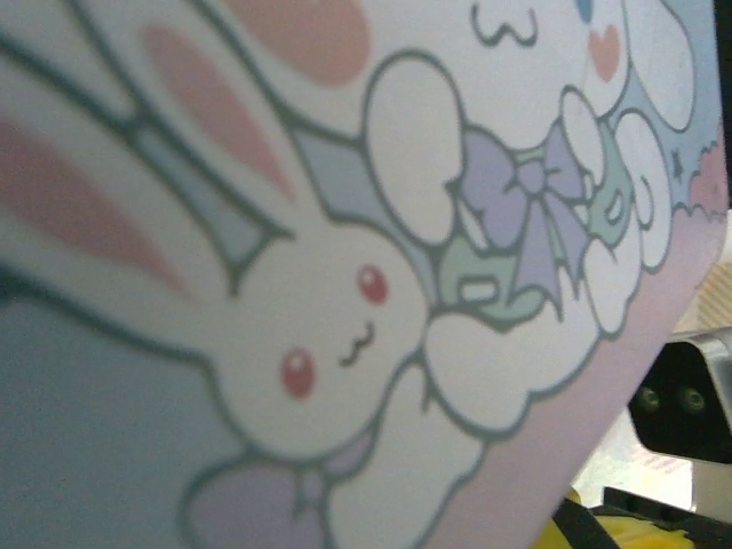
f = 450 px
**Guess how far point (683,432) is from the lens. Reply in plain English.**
The distance between the lens and point (683,432) is 157 millimeters.

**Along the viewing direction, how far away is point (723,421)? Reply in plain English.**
From the lens, point (723,421) is about 143 millimeters away.

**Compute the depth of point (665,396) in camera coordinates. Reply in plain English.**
The range from the camera to point (665,396) is 161 millimeters.

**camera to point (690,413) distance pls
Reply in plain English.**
The camera sees point (690,413) at a depth of 154 millimeters.

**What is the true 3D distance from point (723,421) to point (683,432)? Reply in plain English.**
The direct distance between point (723,421) and point (683,432) works out to 17 millimeters.

